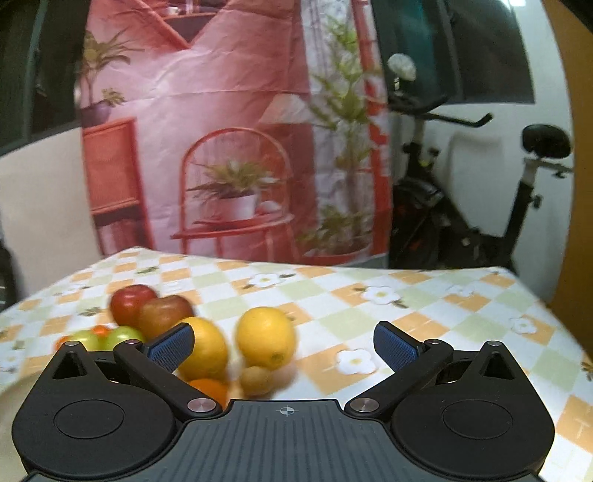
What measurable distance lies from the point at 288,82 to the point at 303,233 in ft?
2.010

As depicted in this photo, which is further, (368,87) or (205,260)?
(368,87)

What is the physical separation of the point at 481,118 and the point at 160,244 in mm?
1452

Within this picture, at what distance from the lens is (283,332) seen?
8.80 inches

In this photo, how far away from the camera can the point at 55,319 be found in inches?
12.92

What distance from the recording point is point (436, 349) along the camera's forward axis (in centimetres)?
8.0

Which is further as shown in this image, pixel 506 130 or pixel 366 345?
pixel 506 130

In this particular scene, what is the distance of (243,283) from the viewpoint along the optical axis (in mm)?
433

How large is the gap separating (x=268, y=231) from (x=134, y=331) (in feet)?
2.742

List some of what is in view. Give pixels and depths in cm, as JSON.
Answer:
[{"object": "checked floral tablecloth", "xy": [408, 308], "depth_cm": 31.8}]

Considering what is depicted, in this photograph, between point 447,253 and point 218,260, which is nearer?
point 218,260

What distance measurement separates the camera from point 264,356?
21.4cm

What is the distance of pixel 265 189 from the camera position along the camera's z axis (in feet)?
3.286

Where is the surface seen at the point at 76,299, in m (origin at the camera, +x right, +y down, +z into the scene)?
(-0.377, 0.072, 0.397)

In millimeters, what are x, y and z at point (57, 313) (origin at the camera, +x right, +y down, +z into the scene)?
(-385, 91, 347)

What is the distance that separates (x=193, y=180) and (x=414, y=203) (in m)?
0.954

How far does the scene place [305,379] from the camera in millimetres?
226

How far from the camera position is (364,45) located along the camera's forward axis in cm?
94.0
